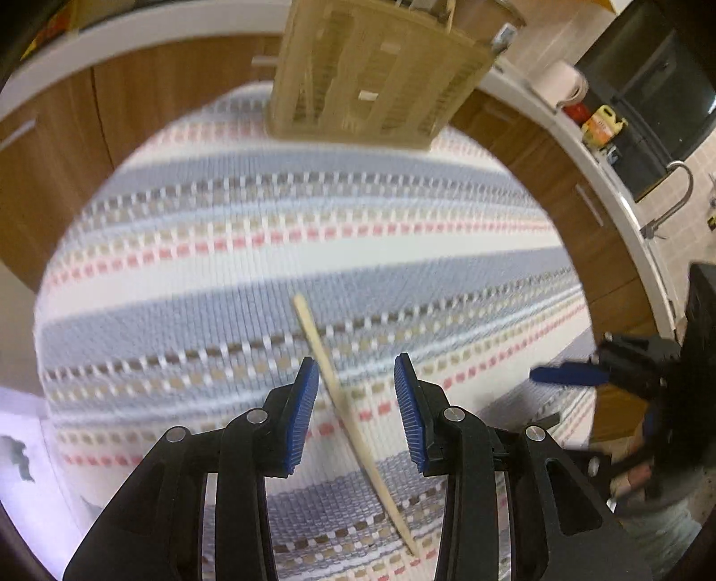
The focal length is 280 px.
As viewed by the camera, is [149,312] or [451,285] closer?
[149,312]

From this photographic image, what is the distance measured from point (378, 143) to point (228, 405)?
10.25 inches

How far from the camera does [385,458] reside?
0.477ft

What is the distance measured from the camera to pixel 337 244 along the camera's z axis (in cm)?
19.0

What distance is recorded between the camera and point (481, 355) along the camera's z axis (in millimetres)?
197

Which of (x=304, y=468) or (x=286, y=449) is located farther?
(x=304, y=468)

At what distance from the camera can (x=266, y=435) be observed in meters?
0.073

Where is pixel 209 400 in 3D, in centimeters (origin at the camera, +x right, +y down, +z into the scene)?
(-8.0, 5.7, 12.6)

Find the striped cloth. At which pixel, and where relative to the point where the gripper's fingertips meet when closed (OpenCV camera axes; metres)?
(188, 250), offset (-0.108, -0.064, 0.021)

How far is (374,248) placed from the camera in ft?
0.653

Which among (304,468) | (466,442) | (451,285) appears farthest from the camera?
(451,285)

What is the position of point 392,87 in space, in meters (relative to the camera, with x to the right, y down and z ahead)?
(0.030, -0.177, 0.182)

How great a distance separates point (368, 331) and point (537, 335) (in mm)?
184

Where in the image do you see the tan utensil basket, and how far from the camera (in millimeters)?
(372, 72), 164 millimeters

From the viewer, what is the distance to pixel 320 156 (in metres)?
0.218

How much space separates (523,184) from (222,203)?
91.3 cm

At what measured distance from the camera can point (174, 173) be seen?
0.165 meters

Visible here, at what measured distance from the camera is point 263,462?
0.207ft

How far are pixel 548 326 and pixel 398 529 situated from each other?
24.5 centimetres
